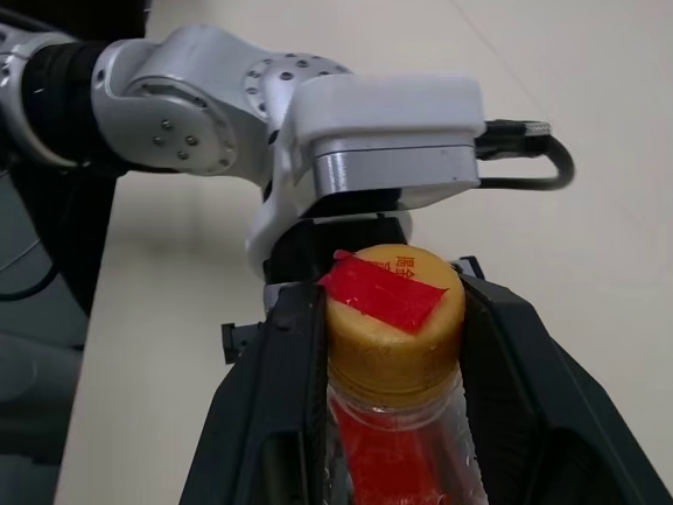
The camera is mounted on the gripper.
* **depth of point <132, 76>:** 7.6 inches
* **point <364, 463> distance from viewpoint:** 3.9 inches
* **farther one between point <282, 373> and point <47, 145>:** point <47, 145>
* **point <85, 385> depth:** 10.0 inches
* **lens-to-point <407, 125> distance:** 3.9 inches
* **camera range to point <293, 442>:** 2.4 inches
